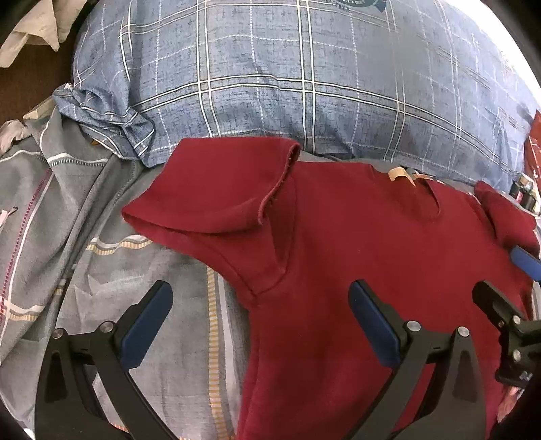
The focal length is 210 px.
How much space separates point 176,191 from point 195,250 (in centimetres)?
7.7

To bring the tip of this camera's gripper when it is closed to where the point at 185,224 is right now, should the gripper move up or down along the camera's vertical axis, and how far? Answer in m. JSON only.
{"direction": "up", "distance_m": 0.033}

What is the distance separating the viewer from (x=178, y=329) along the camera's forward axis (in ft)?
0.395

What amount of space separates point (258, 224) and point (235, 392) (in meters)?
0.103

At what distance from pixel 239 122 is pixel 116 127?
20.0 centimetres

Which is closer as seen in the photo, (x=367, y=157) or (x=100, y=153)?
(x=100, y=153)

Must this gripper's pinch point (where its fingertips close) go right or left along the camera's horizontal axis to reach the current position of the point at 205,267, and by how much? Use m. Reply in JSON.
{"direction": "left", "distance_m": 0.043}

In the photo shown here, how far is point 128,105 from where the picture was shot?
0.224 metres

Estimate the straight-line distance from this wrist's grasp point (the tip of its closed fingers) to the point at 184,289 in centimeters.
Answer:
6.0

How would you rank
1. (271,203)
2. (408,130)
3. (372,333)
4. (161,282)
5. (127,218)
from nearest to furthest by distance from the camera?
1. (372,333)
2. (161,282)
3. (271,203)
4. (127,218)
5. (408,130)

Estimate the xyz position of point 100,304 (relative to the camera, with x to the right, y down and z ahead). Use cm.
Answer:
(-14.0, 7.3, 13.2)

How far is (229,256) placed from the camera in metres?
0.114

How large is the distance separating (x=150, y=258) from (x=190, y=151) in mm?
111

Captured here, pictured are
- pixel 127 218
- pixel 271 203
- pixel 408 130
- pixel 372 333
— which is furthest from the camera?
pixel 408 130

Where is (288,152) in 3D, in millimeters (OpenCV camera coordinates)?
(18, -44, 129)

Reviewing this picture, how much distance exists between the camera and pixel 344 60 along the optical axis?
8.57 inches

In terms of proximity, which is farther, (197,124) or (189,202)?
(197,124)

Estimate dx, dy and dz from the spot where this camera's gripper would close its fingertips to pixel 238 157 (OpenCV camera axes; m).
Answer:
(-0.017, -0.083, 0.022)

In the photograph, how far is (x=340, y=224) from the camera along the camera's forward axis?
16.0 centimetres

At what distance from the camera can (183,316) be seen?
0.418ft

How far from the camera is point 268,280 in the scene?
0.114m

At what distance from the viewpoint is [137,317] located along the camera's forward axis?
2.70 inches

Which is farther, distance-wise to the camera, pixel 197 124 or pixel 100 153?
pixel 197 124

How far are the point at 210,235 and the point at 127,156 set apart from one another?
0.239 metres

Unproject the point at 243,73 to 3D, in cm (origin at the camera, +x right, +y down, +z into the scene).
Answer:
(-2.4, -20.2, 23.4)

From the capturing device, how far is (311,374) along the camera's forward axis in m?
0.090

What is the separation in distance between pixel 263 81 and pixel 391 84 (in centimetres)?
19.9
